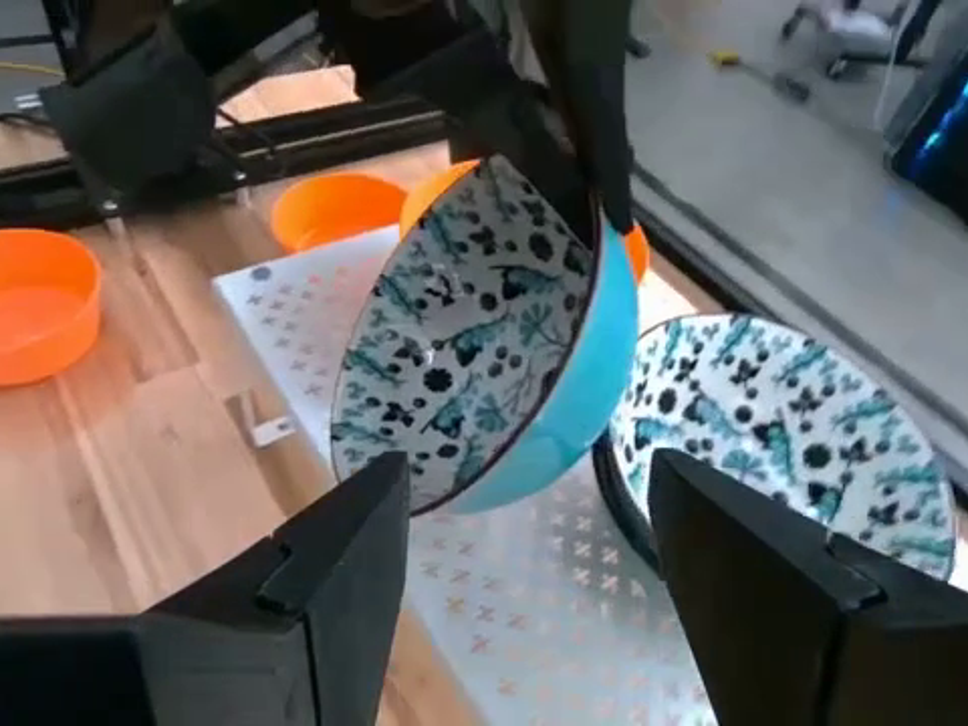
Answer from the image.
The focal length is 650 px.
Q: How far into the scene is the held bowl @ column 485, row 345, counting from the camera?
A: 23.4 centimeters.
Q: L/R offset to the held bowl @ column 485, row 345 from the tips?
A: Left: 0.8 centimeters.
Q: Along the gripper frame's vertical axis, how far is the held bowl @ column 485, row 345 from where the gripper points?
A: Down: 2.0 centimeters.
